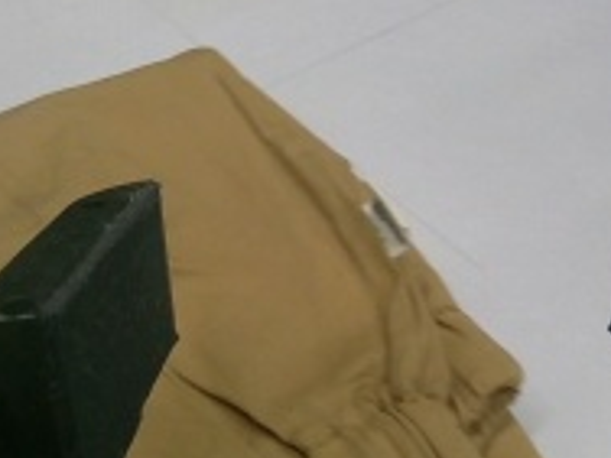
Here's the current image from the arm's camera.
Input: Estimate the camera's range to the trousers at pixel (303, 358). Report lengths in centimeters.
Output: Around 20.8 centimeters
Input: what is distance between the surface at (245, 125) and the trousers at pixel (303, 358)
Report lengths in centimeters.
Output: Around 11.4 centimeters
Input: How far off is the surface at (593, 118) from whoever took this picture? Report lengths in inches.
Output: Around 13.5 inches
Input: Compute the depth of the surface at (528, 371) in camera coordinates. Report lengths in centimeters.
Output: Around 24.0 centimeters
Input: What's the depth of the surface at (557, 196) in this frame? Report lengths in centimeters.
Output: Around 30.2 centimeters
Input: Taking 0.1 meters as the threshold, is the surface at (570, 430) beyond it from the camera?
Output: Yes
